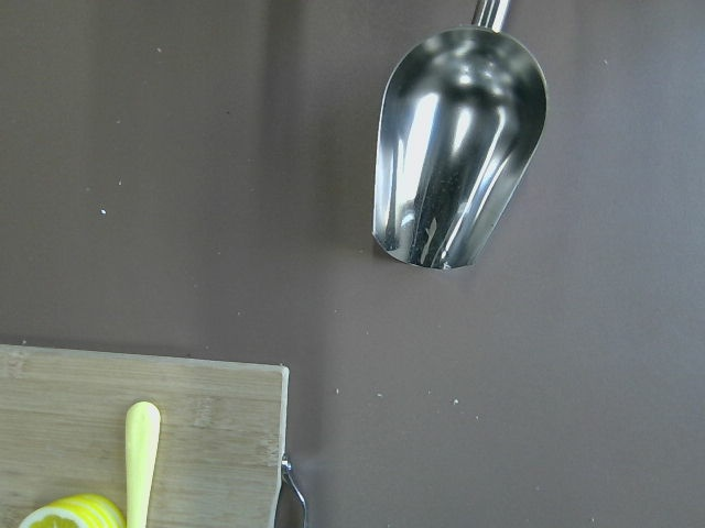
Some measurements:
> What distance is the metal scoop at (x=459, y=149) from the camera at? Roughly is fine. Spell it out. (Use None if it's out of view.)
Thirty-two centimetres.
